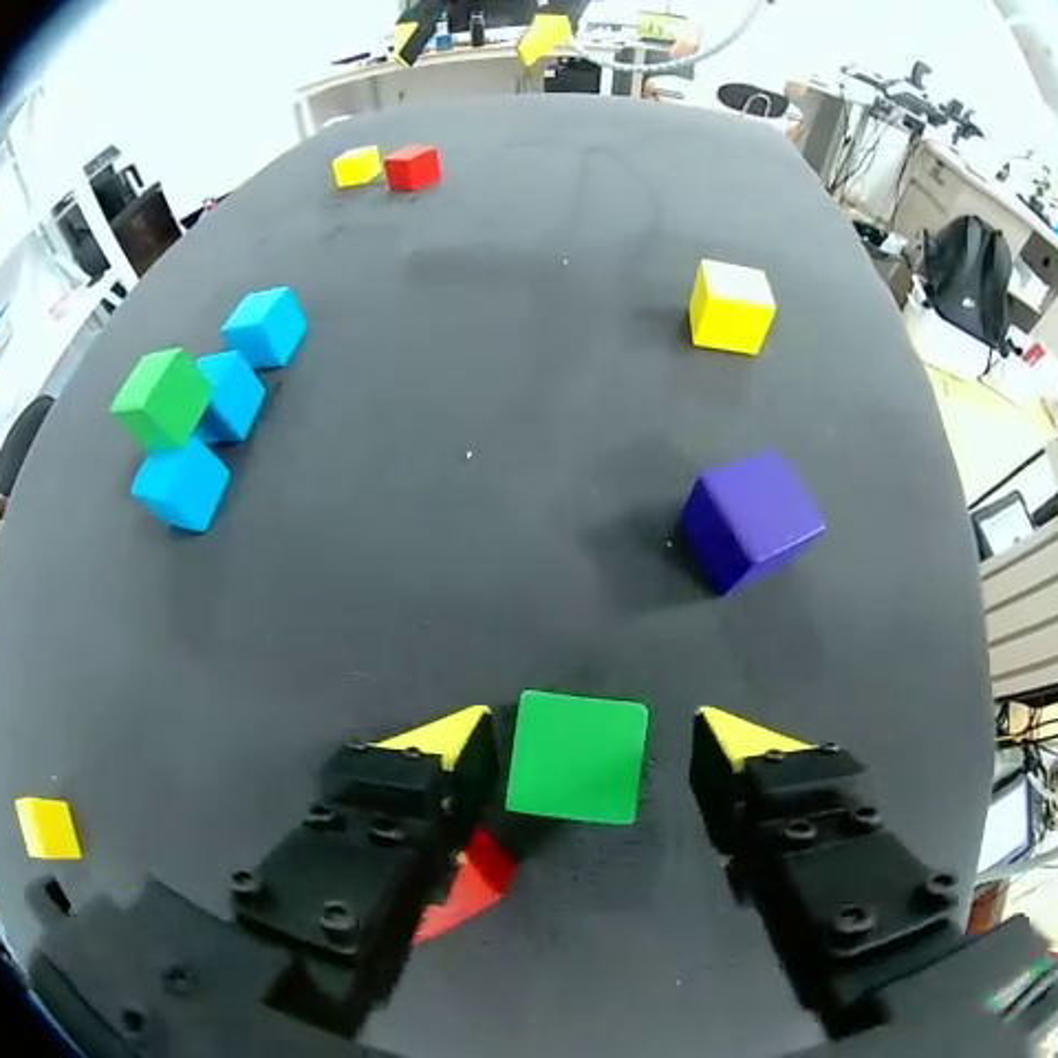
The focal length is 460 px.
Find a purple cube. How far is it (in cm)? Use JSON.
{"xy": [748, 523], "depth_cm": 12.3}
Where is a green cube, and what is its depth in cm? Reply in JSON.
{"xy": [576, 757], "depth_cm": 9.7}
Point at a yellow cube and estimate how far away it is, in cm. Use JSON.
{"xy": [730, 305], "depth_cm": 16.8}
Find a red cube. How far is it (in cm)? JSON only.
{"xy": [466, 884], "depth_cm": 8.3}
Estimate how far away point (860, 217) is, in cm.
177.4
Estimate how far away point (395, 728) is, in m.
0.123
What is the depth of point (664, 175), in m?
0.281
